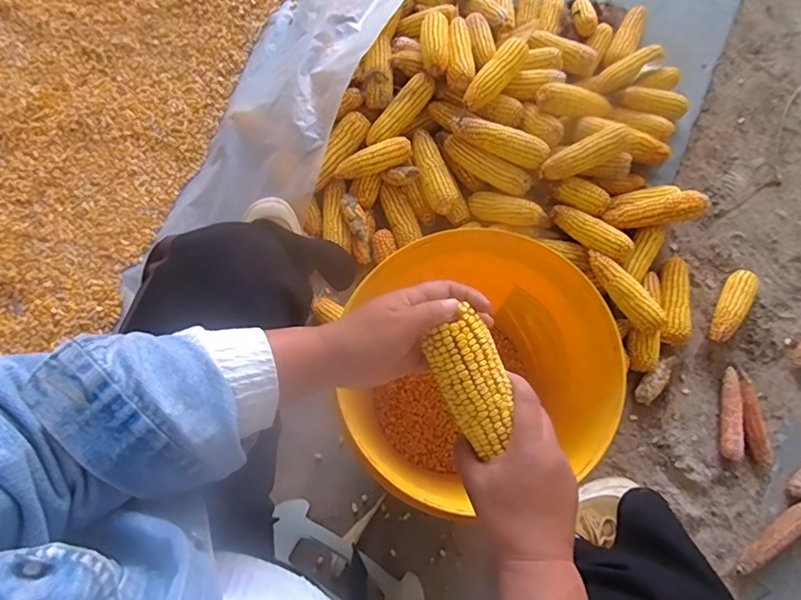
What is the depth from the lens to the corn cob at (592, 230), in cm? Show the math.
Edge pixels: (550, 211), (631, 254)
Physical size parallel to the image plane ≈ 15.6 cm
Size in the image = √((631 − 550)² + (254 − 211)²) = 92 px
Focal length ≈ 490 px
Distance = focal length × physical size / size in the image = 490 × 15.6 / 92 = 83.1 cm
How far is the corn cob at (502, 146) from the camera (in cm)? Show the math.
Edge pixels: (458, 121), (546, 159)
Physical size parallel to the image plane ≈ 16.5 cm
Size in the image = √((546 − 458)² + (159 − 121)²) = 96 px
Distance = focal length × physical size / size in the image = 490 × 16.5 / 96 = 84.2 cm
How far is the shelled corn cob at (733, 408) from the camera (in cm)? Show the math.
Edge pixels: (731, 366), (731, 462)
Physical size parallel to the image plane ≈ 15.8 cm
Size in the image = 462 − 366 = 96 px
Distance = focal length × physical size / size in the image = 490 × 15.8 / 96 = 80.6 cm
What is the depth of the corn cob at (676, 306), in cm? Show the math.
Edge pixels: (674, 256), (676, 346)
Physical size parallel to the image plane ≈ 15.6 cm
Size in the image = √((676 − 674)² + (346 − 256)²) = 90 px
Distance = focal length × physical size / size in the image = 490 × 15.6 / 90 = 84.9 cm
